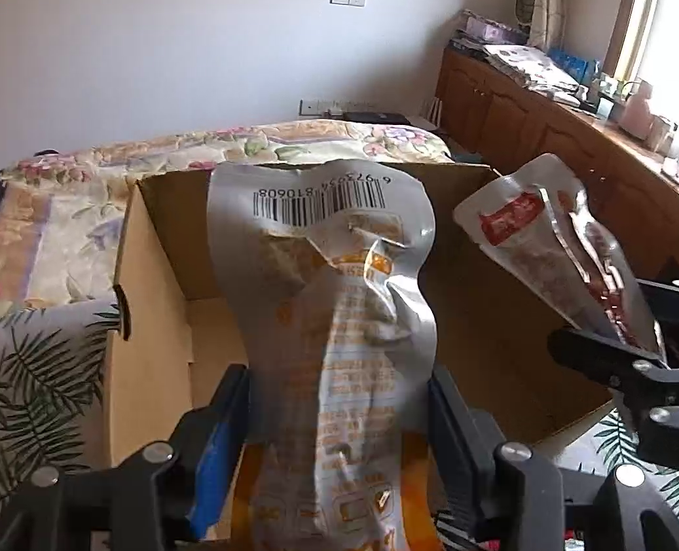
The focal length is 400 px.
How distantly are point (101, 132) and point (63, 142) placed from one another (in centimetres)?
21.7

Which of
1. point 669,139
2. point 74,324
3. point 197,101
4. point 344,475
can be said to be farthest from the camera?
point 197,101

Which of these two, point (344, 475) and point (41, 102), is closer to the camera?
point (344, 475)

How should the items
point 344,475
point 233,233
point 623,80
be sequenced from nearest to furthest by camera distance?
point 344,475, point 233,233, point 623,80

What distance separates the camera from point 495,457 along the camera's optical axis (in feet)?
0.243

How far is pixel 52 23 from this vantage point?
117.0 centimetres

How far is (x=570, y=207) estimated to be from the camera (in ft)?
0.576

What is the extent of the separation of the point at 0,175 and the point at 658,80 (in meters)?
2.499

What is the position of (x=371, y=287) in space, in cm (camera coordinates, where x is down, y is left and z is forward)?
(0.3, -0.8, 10.1)

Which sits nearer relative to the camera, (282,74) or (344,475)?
(344,475)

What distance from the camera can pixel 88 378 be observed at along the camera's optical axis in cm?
26.6

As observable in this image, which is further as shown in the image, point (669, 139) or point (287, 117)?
point (287, 117)

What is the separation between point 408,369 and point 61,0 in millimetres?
2007

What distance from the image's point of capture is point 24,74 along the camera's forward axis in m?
1.263

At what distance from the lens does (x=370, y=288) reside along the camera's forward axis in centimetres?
10.1

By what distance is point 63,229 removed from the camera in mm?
728

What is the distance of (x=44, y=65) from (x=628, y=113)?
8.308 ft

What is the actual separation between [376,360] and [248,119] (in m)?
2.022

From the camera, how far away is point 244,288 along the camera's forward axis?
109 mm

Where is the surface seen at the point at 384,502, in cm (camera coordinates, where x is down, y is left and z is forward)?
(5.8, -1.1, 9.0)

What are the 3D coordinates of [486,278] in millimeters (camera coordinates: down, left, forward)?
(3, -139, 364)

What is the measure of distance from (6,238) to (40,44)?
1293 mm

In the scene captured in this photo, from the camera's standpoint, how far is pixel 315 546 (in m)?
0.080
